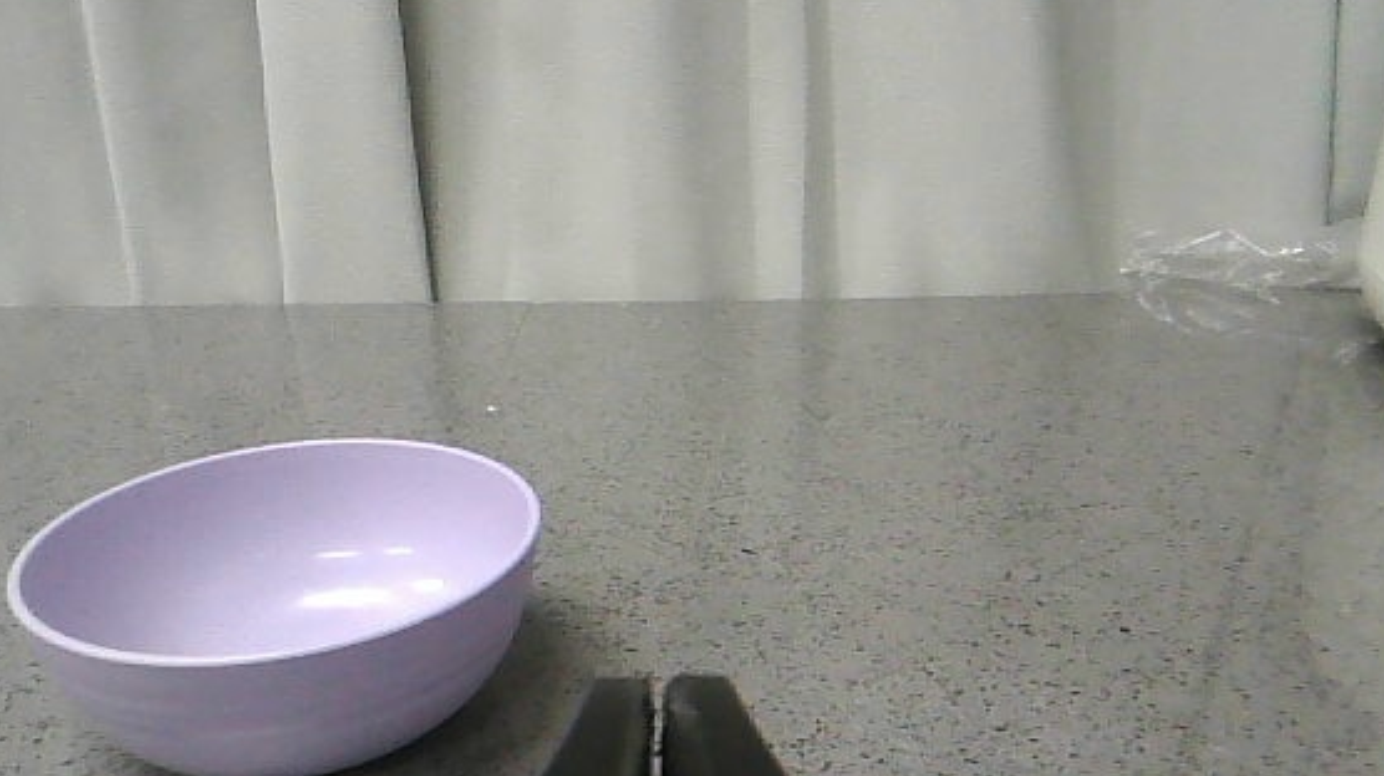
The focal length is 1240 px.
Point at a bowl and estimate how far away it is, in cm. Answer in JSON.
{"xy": [277, 603], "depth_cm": 37.2}
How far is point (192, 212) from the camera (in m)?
0.776
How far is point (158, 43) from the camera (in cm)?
73.6
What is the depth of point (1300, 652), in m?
0.373
